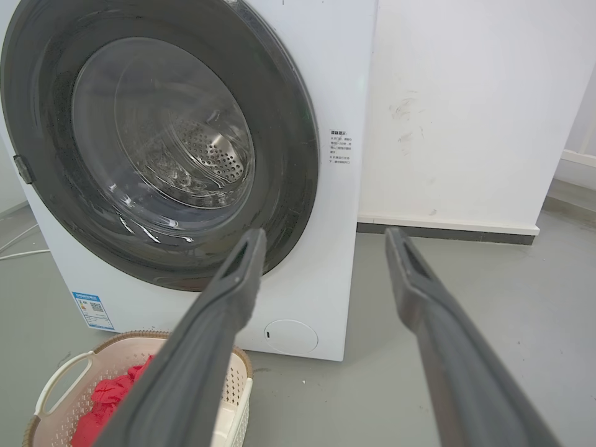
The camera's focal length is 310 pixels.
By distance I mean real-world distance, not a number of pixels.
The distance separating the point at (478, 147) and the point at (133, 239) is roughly 0.995 metres.
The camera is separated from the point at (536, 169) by 0.952 metres.
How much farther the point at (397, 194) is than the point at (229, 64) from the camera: 0.695 metres.
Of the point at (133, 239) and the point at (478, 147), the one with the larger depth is the point at (478, 147).
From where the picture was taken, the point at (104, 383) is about 0.529 metres away.
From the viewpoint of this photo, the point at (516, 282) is 0.913 metres away.
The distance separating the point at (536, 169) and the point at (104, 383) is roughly 1.268 metres.
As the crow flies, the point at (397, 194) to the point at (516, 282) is 0.467 metres.
